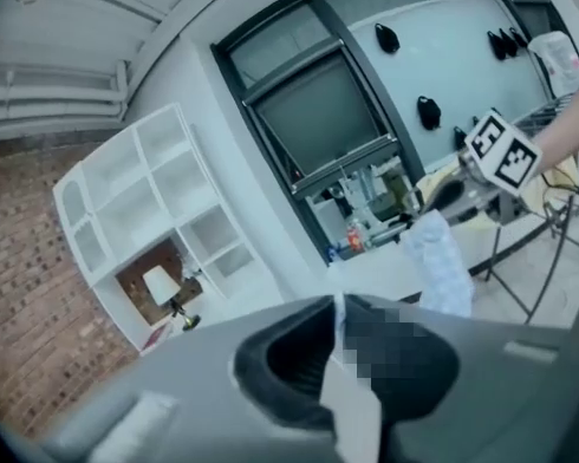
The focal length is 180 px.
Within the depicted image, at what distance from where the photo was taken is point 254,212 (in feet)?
3.786

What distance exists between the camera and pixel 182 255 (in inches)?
43.16

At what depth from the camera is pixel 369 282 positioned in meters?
1.074

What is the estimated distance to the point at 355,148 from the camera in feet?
4.265

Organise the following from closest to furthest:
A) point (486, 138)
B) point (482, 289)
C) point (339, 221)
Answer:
point (486, 138) → point (482, 289) → point (339, 221)

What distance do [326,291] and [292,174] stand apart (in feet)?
3.042

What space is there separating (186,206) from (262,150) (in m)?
0.631

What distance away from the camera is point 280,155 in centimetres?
131.2

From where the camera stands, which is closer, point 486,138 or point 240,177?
point 486,138

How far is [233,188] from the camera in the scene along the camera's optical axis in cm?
114.3

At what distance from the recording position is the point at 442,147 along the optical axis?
854mm

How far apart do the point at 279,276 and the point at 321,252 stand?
0.379 meters

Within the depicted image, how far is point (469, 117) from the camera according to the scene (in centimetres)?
67.8

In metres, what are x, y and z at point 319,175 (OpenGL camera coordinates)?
(0.201, 0.390, -1.183)

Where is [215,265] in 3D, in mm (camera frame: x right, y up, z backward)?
(-474, -218, -1156)

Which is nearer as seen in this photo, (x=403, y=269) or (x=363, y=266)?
(x=403, y=269)

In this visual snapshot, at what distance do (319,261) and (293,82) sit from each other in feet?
4.487
